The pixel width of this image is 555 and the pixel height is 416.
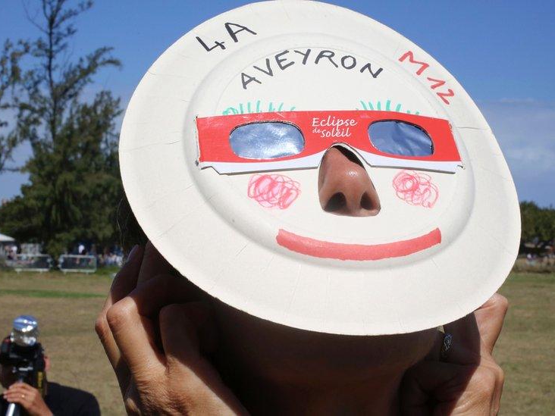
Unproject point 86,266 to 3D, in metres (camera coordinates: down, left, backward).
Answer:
(2.94, 9.64, -38.76)

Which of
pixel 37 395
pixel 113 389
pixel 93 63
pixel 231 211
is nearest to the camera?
pixel 231 211

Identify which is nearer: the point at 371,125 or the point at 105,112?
the point at 371,125

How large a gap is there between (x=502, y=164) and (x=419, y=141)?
0.73ft

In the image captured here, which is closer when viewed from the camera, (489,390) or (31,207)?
(489,390)

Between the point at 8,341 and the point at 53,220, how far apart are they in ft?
131

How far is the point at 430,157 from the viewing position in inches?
50.3

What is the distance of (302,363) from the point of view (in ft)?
3.73

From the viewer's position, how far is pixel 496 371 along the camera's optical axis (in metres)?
1.44

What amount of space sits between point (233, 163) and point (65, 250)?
43.7 metres

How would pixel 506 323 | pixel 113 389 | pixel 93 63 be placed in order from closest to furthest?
pixel 113 389, pixel 506 323, pixel 93 63

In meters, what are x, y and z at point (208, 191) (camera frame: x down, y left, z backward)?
(-0.03, 0.10, -1.16)

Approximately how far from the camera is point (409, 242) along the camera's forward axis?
44.4 inches

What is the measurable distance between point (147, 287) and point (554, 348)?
14.7m

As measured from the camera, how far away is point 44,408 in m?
5.06

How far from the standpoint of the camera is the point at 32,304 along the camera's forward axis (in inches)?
826

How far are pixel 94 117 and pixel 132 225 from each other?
44.1 m

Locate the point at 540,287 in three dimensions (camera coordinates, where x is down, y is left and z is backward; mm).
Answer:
(3443, -11363, -32655)

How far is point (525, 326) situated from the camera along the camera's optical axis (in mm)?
18101

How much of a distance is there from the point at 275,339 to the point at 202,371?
0.14 m

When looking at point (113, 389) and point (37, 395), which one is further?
point (113, 389)

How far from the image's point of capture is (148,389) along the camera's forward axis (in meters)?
1.20

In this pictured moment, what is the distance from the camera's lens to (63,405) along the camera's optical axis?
18.7ft
